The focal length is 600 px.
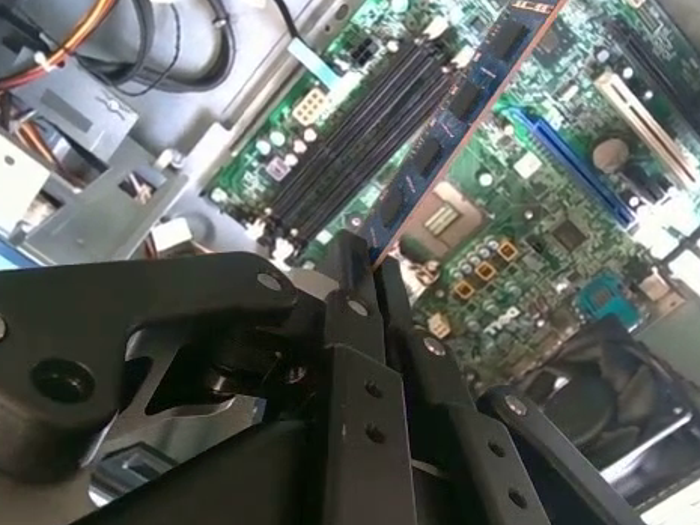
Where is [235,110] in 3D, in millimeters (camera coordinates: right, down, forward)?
(-68, -90, 354)

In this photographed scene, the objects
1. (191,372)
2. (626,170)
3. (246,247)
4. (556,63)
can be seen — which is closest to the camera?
(191,372)

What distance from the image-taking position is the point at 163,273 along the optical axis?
0.10 m

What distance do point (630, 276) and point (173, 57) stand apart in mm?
307

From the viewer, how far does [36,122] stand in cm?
33.4

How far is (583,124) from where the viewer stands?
0.34m

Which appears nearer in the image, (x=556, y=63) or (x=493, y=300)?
(x=556, y=63)

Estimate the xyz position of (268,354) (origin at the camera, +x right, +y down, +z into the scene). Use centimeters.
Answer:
(-1.5, 1.7, 10.8)

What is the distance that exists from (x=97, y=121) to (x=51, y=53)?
0.04 m

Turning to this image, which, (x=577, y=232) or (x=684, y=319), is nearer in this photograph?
(x=684, y=319)

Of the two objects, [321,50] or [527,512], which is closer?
[527,512]

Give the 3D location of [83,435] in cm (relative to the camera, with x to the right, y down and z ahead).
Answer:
(-3.0, 1.9, 6.5)

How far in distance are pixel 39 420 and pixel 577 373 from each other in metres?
0.32

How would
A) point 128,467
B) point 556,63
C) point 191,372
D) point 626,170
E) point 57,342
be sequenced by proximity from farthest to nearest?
point 626,170 → point 556,63 → point 128,467 → point 191,372 → point 57,342

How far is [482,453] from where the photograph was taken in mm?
87

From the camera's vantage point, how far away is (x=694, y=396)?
0.29 metres

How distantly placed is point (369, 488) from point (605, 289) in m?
0.35

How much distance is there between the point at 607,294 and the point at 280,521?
1.150 feet

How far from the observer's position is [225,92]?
1.148ft

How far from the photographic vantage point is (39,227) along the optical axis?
23.4 centimetres

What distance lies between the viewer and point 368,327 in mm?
115

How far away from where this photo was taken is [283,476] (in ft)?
0.25
